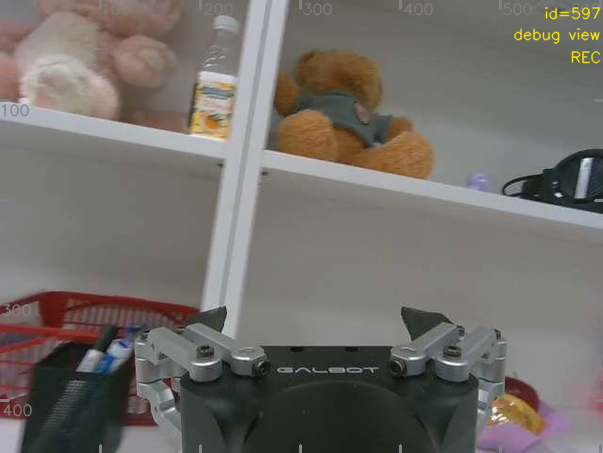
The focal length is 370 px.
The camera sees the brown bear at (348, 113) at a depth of 0.511 m.
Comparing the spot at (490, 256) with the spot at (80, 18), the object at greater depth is the spot at (490, 256).
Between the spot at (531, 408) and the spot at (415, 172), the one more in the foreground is the spot at (415, 172).
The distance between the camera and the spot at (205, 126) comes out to 0.403 m.
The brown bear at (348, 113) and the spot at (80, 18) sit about 0.364 m from each other.
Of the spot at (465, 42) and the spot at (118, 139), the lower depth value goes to the spot at (118, 139).
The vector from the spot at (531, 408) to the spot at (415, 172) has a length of 0.381 m.
